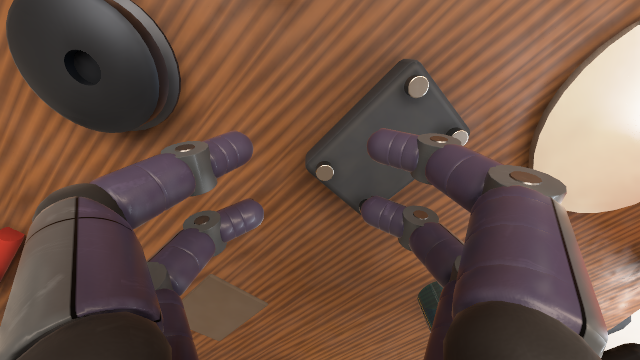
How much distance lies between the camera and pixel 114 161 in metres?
0.246

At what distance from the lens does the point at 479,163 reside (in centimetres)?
9.2

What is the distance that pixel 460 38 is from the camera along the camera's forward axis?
20.4 centimetres

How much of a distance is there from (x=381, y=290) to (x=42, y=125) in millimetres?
427

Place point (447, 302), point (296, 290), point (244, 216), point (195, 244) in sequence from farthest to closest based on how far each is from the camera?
point (296, 290)
point (244, 216)
point (195, 244)
point (447, 302)

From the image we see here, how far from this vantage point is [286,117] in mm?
230

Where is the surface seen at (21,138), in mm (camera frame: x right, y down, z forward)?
(-282, -39, 231)

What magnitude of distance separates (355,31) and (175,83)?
0.515 feet

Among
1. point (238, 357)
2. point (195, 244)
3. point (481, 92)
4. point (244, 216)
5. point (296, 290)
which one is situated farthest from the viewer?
point (238, 357)

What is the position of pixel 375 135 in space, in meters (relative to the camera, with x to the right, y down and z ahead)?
(0.029, -0.023, 0.129)

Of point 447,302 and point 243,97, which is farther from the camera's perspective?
point 243,97

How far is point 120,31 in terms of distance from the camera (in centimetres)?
16.8

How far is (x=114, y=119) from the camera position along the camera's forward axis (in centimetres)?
19.6

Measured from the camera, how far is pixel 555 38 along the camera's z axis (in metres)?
0.206

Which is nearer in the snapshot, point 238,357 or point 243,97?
point 243,97

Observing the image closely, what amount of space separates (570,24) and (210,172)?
0.981 ft

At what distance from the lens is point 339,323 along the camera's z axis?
0.394 meters

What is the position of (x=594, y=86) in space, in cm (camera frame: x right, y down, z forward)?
(24.1, -8.2, 21.5)

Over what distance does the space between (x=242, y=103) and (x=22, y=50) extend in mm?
149

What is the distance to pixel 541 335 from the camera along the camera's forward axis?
0.037 metres

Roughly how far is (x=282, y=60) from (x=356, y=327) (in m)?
0.405

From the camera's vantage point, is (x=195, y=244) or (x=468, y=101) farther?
(x=468, y=101)

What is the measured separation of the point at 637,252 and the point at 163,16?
2.043ft
